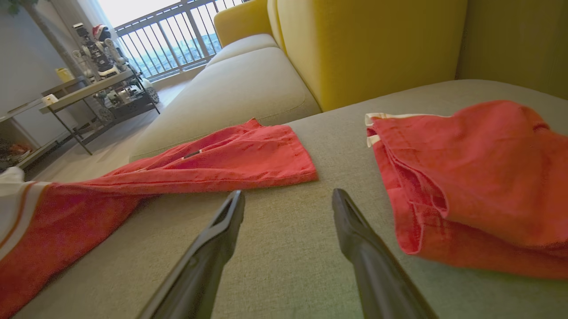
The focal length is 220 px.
depth at point (424, 186) (inches): 5.4
distance from camera to the garment near (213, 164) (inches): 10.9
real distance point (303, 146) to the garment near (213, 164) (inches): 4.6
point (339, 145) camera distance (inches): 10.9
point (185, 41) range from camera (inches): 129.3
point (459, 84) observed depth (inches): 14.8
point (303, 146)-to-point (328, 25) depth gap (inches): 6.2
